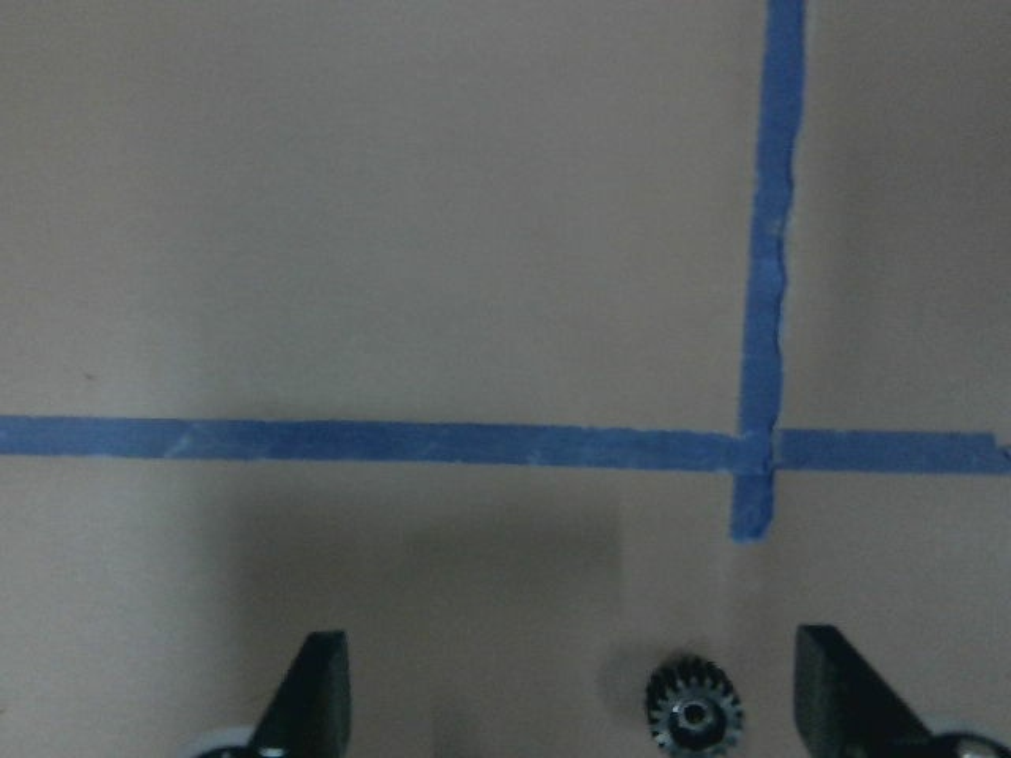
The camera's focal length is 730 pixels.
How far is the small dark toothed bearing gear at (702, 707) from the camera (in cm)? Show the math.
True span ≈ 2.2 cm
Edges: (646, 707), (741, 707)
Apparent span = 741 - 646 = 95 px
Distance = focal length · true span / apparent span = 730 · 2.2 / 95 = 16.9 cm
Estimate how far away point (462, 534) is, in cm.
18.2
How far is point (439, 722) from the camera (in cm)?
18.6
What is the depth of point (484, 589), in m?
0.183
